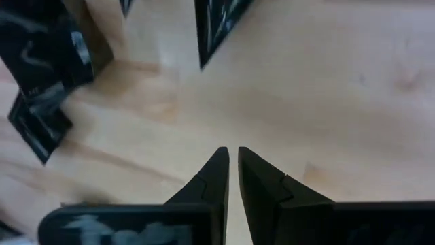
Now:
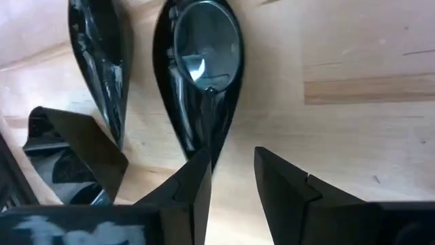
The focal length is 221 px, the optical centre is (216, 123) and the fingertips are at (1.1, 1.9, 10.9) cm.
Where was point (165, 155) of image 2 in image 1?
[162, 48]
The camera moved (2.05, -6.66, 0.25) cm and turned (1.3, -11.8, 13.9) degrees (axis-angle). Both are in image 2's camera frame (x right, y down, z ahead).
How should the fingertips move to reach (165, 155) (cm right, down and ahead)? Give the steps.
Same point in image 1: (162, 48)
Lens distortion: small
Without the rotation = (162, 48) rotated by (-1.3, 11.8, -13.9) degrees = (193, 65)
Shift in y = 65 − 155 = -90 px
Pixels from centre = 65 − 123 = -58 px
Depth = (focal length × move down − pixels from centre × move ahead) / shift = (221 × (-6.66) − (-58) × 0.25) / (-90) = (-1471.86 − (-14.5)) / (-90) = -1457.36 / (-90) = 16.2 cm
Right of the camera = (x − centre x) × depth / focal length = (165 − 216) × 16.2 / 221 = -3.7 cm
Down from the camera = (y − centre y) × depth / focal length = (155 − 123) × 16.2 / 221 = 2.3 cm
Offset = (right, down, depth) − fingertips = (-3.7, 2.3, 16.2) − (1.1, 1.9, 10.9) = (-4.8, 0.4, 5.3) cm
Would closing now pinch that exact spot? no
